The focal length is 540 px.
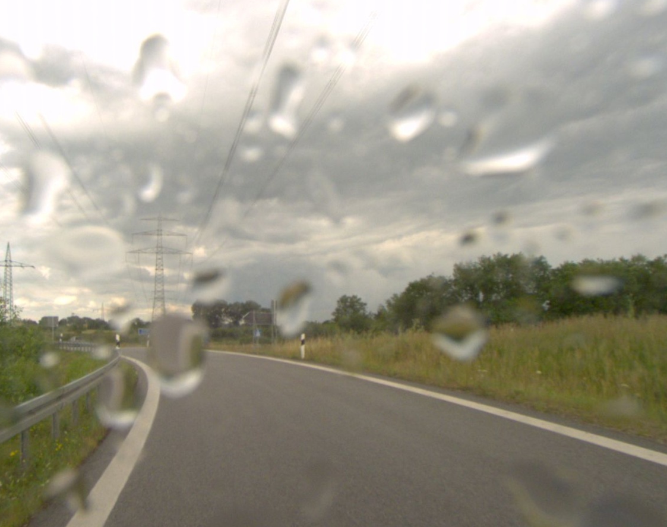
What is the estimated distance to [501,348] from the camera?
1821cm

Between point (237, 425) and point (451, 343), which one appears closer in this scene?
point (237, 425)

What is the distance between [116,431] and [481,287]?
51.0 metres

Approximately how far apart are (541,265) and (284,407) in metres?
50.0

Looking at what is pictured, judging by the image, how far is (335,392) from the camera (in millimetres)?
12155

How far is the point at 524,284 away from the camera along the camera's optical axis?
188 ft

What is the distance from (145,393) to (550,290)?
46.6 m

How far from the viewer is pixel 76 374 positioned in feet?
77.4

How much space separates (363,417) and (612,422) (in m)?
3.84

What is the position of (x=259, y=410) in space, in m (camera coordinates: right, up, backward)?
(-1.43, -2.77, -9.86)

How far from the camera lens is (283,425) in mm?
8319

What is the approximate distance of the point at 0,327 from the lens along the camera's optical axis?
30.7 feet

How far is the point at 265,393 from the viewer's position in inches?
482

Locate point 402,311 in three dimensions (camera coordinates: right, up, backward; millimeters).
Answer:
(6882, -5443, -61387)

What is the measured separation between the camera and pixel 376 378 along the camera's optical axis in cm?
1510

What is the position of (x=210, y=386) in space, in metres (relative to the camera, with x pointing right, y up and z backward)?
(-3.33, -3.25, -13.76)

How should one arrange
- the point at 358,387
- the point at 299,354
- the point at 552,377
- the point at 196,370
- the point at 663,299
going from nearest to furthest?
1. the point at 358,387
2. the point at 552,377
3. the point at 196,370
4. the point at 299,354
5. the point at 663,299

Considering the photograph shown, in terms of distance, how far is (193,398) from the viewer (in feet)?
38.6

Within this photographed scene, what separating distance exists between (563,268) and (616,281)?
443 cm

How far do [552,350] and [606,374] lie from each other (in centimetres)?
301

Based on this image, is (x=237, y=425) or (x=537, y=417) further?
(x=537, y=417)

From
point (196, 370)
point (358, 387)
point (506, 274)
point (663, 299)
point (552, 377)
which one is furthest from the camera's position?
point (506, 274)

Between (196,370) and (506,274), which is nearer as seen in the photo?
(196,370)
